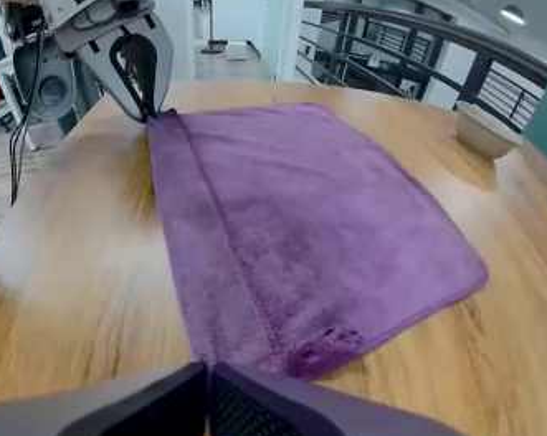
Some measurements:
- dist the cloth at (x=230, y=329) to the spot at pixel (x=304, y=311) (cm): 4
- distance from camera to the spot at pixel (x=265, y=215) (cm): 18
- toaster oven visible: false
